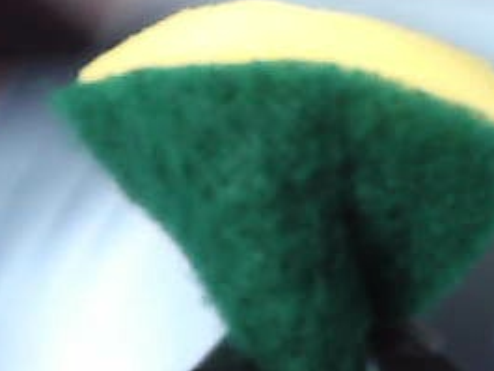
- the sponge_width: 5.1 centimeters
